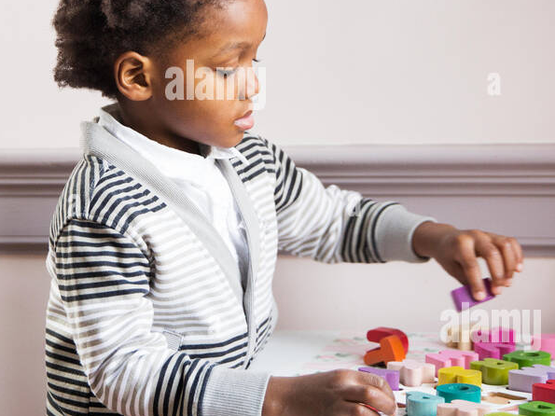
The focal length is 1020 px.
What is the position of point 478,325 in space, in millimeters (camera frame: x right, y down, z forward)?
(277, 161, 1456)

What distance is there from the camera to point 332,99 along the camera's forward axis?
1474 millimetres

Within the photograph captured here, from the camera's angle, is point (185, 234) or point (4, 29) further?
point (4, 29)

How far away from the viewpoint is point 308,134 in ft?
4.86

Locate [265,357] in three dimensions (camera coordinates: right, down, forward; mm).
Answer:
(-15, 174, 1214)

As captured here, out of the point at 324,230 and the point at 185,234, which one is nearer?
the point at 185,234

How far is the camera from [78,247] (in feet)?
3.48

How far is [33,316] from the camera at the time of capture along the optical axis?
1.51m

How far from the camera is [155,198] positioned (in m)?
1.11

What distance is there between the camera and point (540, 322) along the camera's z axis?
58.1 inches

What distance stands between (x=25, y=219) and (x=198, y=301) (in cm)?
45

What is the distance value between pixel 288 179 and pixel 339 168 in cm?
11

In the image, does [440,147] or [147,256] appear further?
[440,147]

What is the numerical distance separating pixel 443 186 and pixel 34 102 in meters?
0.60

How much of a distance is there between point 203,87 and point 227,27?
7 cm

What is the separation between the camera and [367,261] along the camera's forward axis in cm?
138

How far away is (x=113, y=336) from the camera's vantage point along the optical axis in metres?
1.03

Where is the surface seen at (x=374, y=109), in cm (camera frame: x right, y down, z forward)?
(14, -14, 147)

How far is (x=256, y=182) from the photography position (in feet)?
4.22

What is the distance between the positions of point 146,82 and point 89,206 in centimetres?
17

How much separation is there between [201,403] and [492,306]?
641mm
